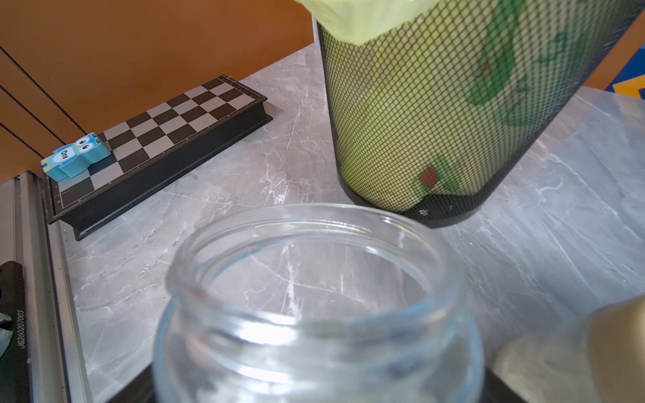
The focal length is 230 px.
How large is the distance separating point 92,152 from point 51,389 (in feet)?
0.856

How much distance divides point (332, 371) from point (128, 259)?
0.299 metres

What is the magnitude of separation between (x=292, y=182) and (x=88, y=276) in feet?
0.833

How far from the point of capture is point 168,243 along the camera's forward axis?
27.1 cm

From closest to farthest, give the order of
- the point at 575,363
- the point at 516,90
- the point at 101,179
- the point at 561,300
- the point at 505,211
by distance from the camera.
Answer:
1. the point at 516,90
2. the point at 575,363
3. the point at 561,300
4. the point at 505,211
5. the point at 101,179

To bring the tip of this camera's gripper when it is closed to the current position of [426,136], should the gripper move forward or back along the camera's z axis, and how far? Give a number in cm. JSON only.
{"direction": "forward", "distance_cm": 7.4}

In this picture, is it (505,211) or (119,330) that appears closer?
(119,330)

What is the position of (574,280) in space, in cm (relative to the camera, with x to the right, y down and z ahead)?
(22.7, 6.9, 19.8)

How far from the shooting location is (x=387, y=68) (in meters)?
0.143

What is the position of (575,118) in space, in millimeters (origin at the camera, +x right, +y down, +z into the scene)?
(373, -104, 324)

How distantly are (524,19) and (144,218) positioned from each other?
1.285 feet

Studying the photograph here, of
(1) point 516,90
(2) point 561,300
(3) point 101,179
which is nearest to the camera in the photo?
(1) point 516,90

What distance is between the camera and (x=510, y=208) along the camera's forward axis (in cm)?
24.8

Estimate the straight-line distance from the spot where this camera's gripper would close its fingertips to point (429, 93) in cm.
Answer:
14.2

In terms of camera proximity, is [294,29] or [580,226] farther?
[294,29]

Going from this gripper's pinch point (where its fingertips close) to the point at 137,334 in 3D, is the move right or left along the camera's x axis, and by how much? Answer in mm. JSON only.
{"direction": "left", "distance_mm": 167}

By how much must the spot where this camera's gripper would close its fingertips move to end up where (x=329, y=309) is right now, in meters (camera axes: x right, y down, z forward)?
(0.008, 0.015, 0.046)

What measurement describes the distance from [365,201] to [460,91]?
0.142 m

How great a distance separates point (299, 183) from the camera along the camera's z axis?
308 millimetres

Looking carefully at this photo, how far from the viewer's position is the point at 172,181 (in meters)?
0.337

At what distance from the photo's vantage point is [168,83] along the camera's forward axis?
0.477m

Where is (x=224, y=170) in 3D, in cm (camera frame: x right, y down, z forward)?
(-13.7, -3.7, 34.1)

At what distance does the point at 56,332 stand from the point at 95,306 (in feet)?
0.115

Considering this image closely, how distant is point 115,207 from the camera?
0.994 feet

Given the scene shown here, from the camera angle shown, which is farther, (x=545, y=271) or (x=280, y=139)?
(x=280, y=139)

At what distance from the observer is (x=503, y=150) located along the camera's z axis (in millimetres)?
181

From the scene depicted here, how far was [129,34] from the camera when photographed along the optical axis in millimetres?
406
